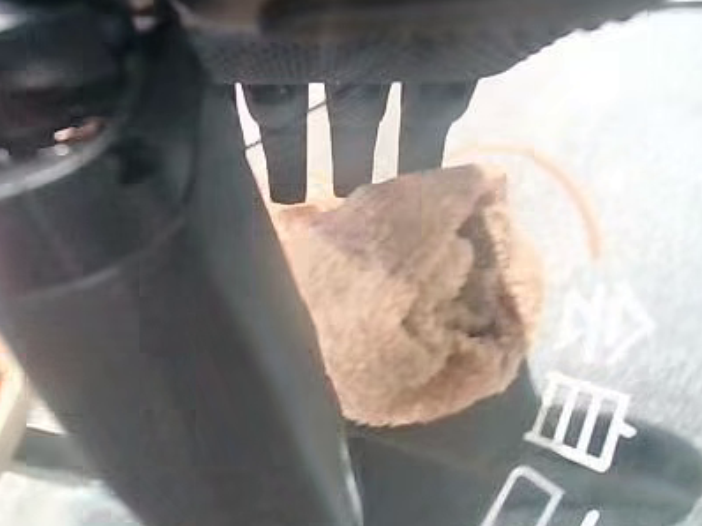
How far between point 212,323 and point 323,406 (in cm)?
2.5

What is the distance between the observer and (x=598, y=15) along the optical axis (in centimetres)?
5.8

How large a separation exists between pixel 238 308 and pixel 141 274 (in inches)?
0.48

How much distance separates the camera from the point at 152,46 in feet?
0.164

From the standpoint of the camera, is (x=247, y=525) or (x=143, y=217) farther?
(x=247, y=525)

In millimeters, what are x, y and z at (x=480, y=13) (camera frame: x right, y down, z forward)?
(13, -25, 54)

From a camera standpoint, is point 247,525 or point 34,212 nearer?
point 34,212

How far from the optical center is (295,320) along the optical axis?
7.1 cm

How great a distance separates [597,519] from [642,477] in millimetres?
17

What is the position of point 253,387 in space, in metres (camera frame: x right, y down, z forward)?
(-0.012, 0.015, 0.064)

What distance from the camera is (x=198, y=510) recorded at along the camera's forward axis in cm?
7.1

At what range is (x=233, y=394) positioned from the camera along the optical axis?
6.3cm

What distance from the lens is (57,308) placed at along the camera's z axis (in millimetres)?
52

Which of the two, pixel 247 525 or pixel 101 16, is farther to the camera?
pixel 247 525

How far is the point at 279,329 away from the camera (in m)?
0.066

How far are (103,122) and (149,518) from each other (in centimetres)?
5.3

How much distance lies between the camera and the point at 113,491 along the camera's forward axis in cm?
6.9

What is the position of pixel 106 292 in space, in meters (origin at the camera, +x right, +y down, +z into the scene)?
(-0.025, 0.003, 0.052)

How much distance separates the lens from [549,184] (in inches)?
8.79

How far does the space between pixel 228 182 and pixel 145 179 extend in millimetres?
11
